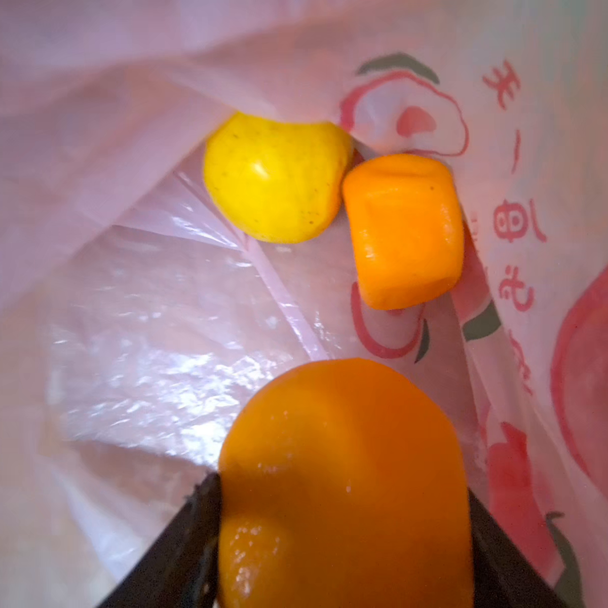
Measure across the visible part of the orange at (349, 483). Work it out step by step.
Physical size ≈ 6.0 cm
Endpoints: (222, 483), (465, 483)
Size in the image = 465 - 222 = 243 px
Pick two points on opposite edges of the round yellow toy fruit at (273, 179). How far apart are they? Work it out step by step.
Physical size ≈ 6.5 cm
Endpoints: (203, 172), (339, 186)
Size in the image = sqrt((339 - 203)^2 + (186 - 172)^2) = 137 px
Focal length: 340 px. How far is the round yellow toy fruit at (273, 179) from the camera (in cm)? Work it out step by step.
Distance from the camera = focal length * physical size / size in the image = 340 * 6.5 / 137 = 16.1 cm
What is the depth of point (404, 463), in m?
0.080
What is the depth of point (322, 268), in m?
0.215
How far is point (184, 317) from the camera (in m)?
0.212
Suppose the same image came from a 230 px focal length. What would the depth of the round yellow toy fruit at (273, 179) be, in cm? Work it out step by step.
Distance from the camera = focal length * physical size / size in the image = 230 * 6.5 / 137 = 10.9 cm
